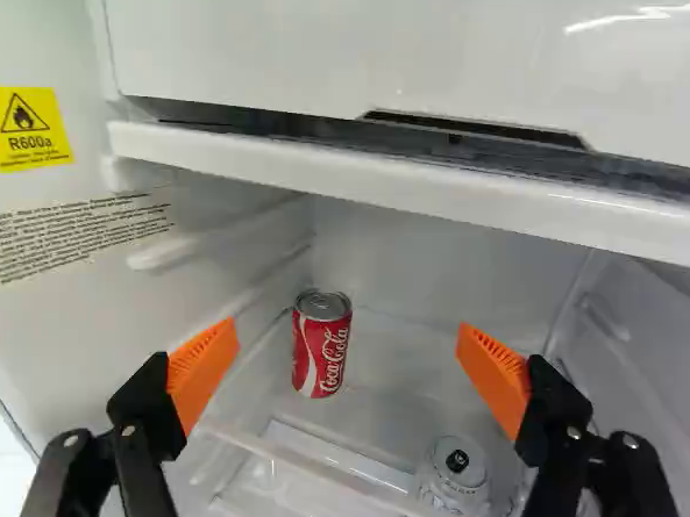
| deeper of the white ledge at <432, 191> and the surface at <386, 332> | the surface at <386, 332> |
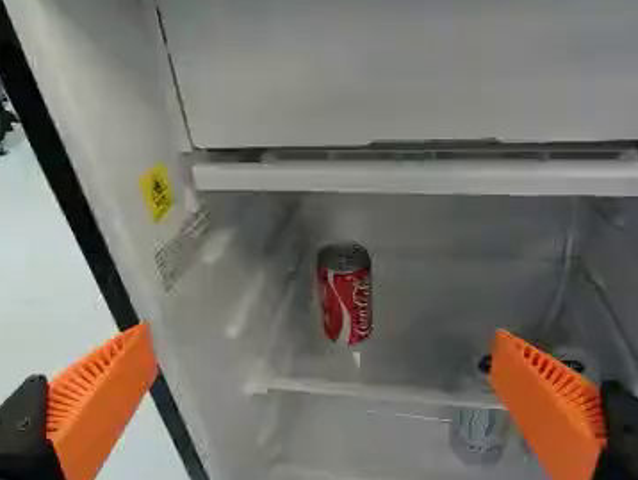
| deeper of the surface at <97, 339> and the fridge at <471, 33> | the surface at <97, 339> |
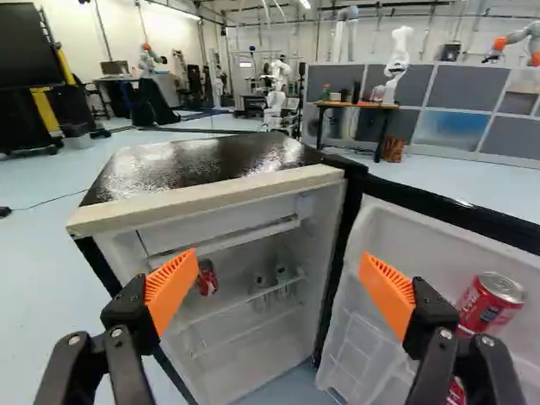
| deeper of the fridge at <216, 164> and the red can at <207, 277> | the red can |
